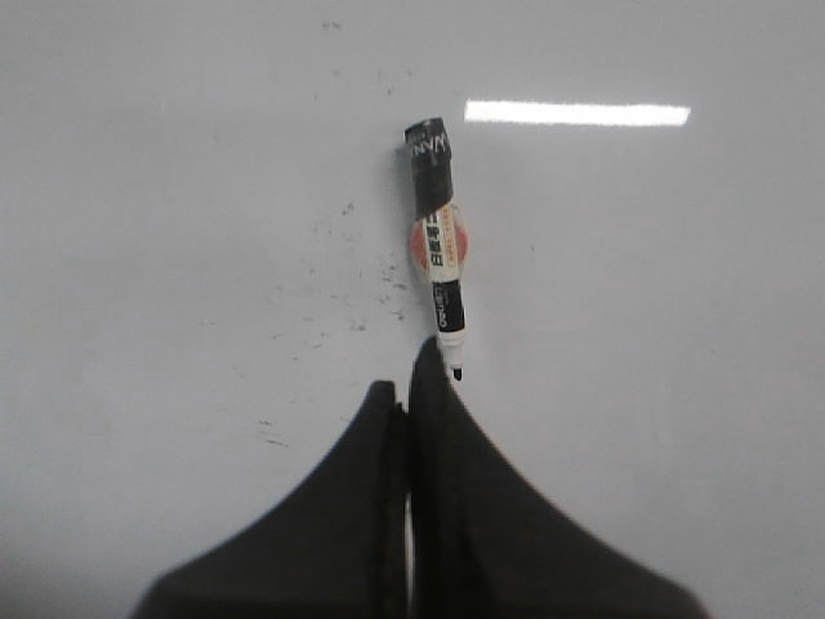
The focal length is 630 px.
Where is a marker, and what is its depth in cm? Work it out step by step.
Position in the image: (440, 235)
Endpoints: (433, 119), (444, 356)
Size in pixels = sqrt((444 - 433)**2 + (356 - 119)**2) = 237 px
Actual size ~ 12.3 cm
Depth = focal length * actual size / size in pixels = 630 * 12.3 / 237 = 32.7 cm
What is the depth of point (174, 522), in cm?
38.4
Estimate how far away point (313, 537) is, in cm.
6.8
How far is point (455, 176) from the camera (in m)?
0.33
